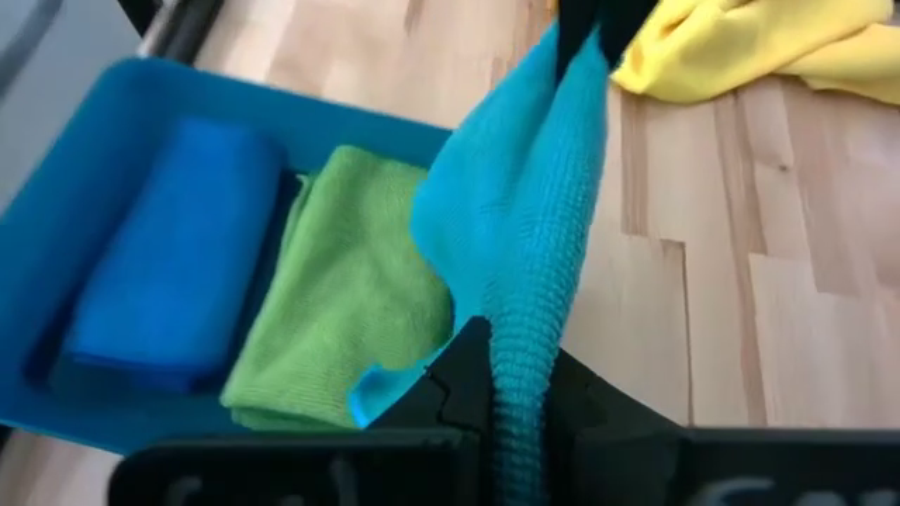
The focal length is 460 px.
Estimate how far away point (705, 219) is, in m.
0.309
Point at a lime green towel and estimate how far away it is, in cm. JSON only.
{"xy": [357, 307], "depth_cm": 24.2}
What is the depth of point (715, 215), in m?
0.311
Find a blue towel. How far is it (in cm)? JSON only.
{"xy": [158, 307], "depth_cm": 22.6}
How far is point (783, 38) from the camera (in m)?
0.349
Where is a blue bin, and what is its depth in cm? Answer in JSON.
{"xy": [71, 401], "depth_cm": 21.9}
